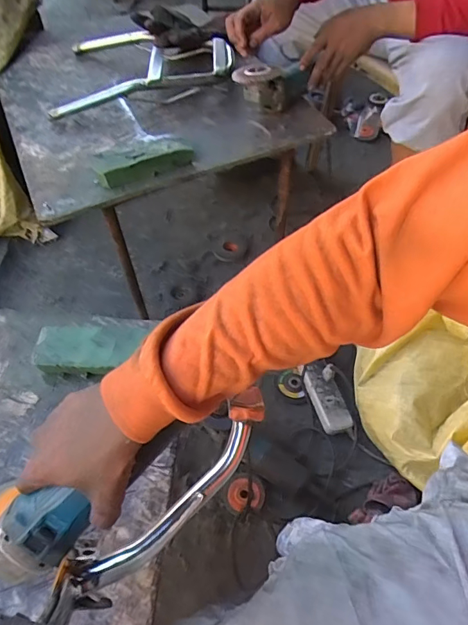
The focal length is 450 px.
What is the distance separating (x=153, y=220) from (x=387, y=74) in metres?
0.72

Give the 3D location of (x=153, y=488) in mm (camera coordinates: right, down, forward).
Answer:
(-97, 211, 539)

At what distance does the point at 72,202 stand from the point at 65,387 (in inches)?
13.11

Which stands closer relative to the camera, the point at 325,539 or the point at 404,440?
the point at 325,539

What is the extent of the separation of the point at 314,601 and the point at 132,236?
41.99 inches

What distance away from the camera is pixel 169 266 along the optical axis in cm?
122.5

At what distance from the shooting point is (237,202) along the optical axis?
1.40 meters

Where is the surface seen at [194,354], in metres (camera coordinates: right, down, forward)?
(-0.029, 0.031, 0.332)

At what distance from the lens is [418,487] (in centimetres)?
76.8

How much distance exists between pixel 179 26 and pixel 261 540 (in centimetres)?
107.7

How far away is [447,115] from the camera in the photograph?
2.773 ft

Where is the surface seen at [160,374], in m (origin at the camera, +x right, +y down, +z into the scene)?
(-0.052, 0.044, 0.320)

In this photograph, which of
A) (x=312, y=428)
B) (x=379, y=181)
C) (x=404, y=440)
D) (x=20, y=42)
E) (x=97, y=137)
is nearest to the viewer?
(x=379, y=181)

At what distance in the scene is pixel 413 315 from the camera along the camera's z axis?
30.5cm

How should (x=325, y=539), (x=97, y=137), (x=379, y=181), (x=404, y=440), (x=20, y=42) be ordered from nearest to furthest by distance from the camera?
(x=379, y=181) → (x=325, y=539) → (x=404, y=440) → (x=97, y=137) → (x=20, y=42)

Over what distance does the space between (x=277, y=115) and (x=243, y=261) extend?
1.445ft

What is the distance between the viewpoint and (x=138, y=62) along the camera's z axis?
103.4cm

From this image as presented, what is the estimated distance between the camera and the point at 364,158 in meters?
1.58

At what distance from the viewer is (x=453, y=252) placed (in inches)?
10.38

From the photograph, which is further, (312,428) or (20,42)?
(20,42)

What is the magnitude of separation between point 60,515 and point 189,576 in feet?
1.70

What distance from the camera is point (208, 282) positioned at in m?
1.19

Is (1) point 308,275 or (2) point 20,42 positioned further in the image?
(2) point 20,42
